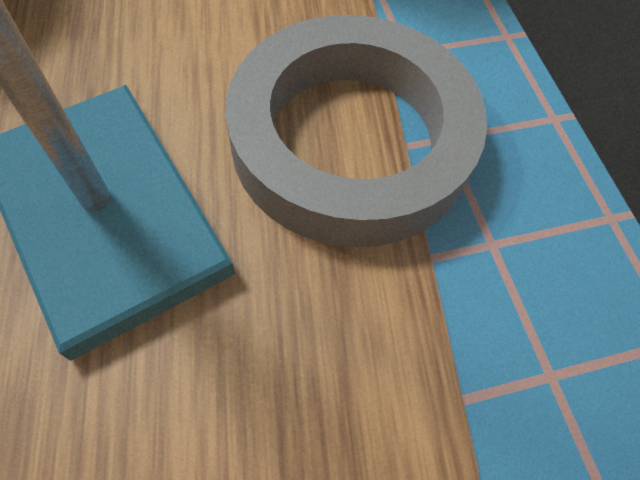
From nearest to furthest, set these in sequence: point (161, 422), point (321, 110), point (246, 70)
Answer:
point (161, 422) < point (246, 70) < point (321, 110)

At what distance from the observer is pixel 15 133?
22.8 centimetres

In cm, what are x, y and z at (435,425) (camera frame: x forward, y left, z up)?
(19.6, -4.2, -6.8)

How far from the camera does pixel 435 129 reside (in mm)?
247

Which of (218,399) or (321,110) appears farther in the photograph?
(321,110)

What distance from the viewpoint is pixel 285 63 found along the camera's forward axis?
24.2 cm

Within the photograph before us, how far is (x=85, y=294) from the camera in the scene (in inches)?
7.74

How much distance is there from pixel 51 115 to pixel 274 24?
0.156 meters

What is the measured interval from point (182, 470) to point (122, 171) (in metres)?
0.120

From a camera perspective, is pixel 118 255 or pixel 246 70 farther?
pixel 246 70

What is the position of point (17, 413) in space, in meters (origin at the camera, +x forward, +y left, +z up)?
(0.191, 0.108, -0.062)

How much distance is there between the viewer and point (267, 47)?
0.246 metres

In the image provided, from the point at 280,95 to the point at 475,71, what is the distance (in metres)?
0.106

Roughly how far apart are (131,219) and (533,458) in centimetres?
17.6

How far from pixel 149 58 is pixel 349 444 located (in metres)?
0.208

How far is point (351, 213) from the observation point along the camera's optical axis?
8.17 inches

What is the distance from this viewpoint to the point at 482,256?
0.230 metres

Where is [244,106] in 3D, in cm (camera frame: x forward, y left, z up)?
(22.9, 3.2, 5.7)

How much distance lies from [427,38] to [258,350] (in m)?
0.164

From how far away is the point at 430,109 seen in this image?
0.821 feet

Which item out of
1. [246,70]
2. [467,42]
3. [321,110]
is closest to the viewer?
[246,70]

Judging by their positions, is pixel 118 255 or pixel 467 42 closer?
pixel 118 255

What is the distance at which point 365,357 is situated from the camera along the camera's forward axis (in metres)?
0.206
